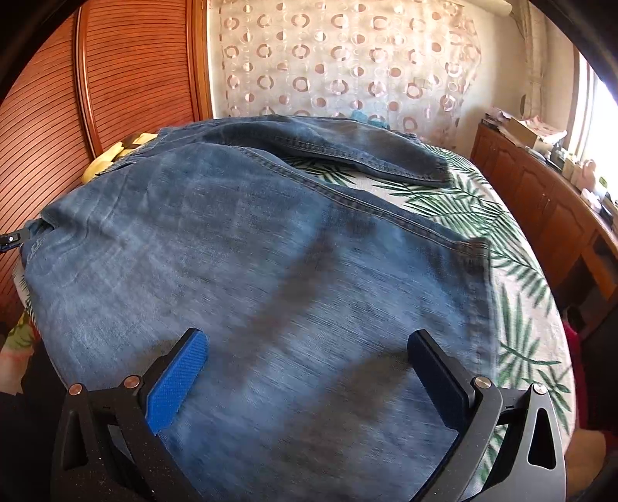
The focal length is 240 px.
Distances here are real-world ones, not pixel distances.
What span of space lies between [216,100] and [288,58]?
82.3 centimetres

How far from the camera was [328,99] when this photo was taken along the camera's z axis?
1662mm

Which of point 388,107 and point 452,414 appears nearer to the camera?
point 452,414

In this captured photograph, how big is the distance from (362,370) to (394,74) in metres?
2.10

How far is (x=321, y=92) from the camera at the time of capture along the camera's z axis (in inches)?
64.06

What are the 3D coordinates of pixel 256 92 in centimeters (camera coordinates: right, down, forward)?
(-46.0, -153.4, 171.0)

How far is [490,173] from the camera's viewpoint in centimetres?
133.7

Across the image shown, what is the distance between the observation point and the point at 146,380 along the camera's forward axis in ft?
0.22

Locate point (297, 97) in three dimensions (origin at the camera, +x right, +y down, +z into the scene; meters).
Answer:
(-0.090, -1.422, 1.686)

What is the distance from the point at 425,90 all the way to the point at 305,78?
3.196ft

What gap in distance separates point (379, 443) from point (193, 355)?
9.4 cm

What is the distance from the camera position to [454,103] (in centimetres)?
134.2

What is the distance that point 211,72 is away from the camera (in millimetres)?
1595

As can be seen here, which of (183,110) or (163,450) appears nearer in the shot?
(163,450)

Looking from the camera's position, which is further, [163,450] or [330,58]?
[330,58]

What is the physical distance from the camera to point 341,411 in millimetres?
97

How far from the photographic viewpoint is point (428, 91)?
1.36m

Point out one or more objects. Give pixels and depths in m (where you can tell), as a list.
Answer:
- patterned curtain (340,62): 1.403 m
- wooden cabinet (549,201)
- pants (247,247)
